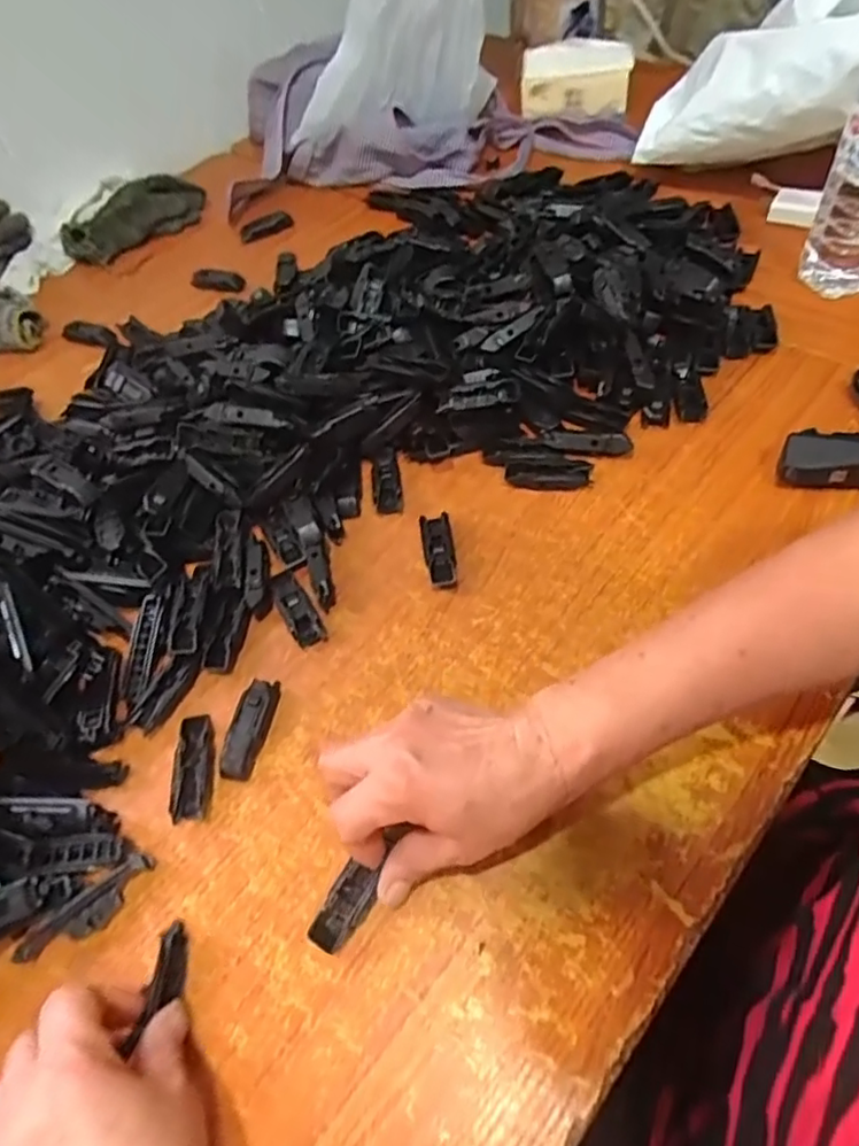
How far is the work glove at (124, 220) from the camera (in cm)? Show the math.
Endpoints: (64, 253), (204, 189)
Actual size ~ 18.6 cm
Size in the image = sqrt((204 - 64)**2 + (253 - 189)**2) = 154 px
Focal length ~ 670 px
Distance = focal length * actual size / size in the image = 670 * 18.6 / 154 = 80.9 cm
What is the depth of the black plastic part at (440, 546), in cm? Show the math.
Endpoints: (433, 517), (446, 589)
Actual size ~ 5.5 cm
Size in the image = sqrt((446 - 433)**2 + (589 - 517)**2) = 73 px
Distance = focal length * actual size / size in the image = 670 * 5.5 / 73 = 50.5 cm
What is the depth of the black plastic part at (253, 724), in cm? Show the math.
Endpoints: (267, 681), (229, 780)
Actual size ~ 6.9 cm
Size in the image = sqrt((267 - 229)**2 + (780 - 681)**2) = 106 px
Distance = focal length * actual size / size in the image = 670 * 6.9 / 106 = 43.6 cm
